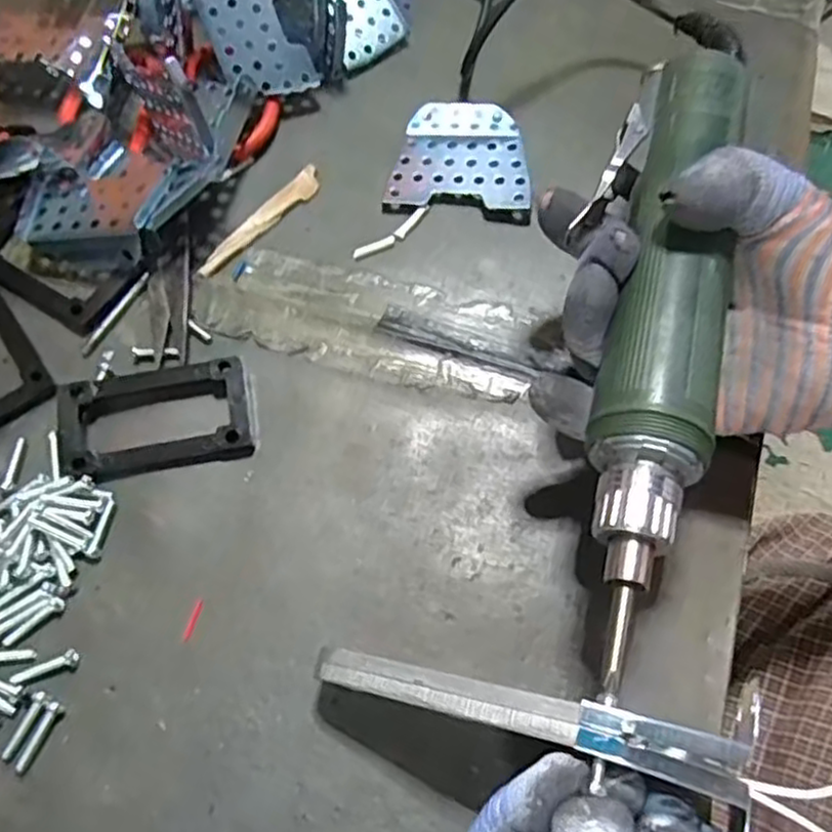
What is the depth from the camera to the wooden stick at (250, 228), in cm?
35.3
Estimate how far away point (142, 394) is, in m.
0.296
